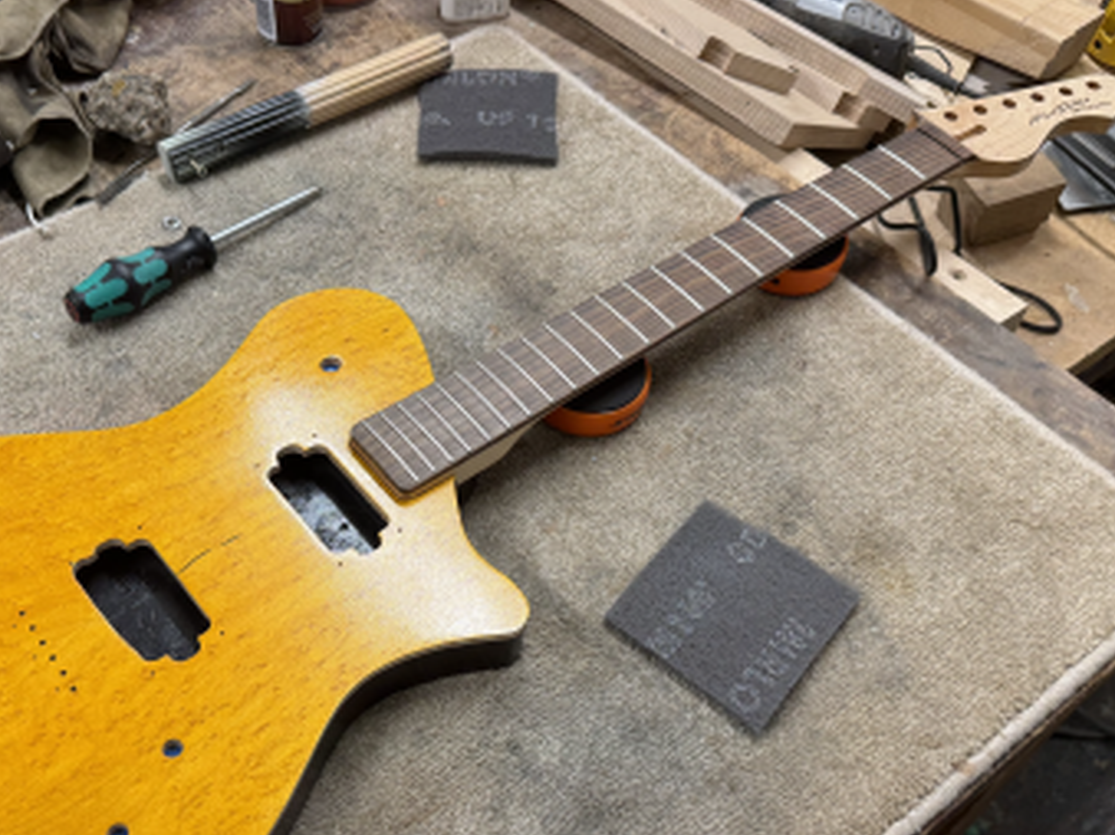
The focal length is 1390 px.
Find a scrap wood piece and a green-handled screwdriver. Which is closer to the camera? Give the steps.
Scrap wood piece: pixel (675, 64), depth ~ 123.3 cm
Green-handled screwdriver: pixel (166, 267), depth ~ 107.1 cm
Depths: 107.1 < 123.3
Closer: green-handled screwdriver
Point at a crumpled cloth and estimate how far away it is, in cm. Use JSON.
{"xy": [37, 87], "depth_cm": 118.1}
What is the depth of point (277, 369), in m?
0.971
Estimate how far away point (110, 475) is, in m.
0.905
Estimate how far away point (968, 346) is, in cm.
109.2
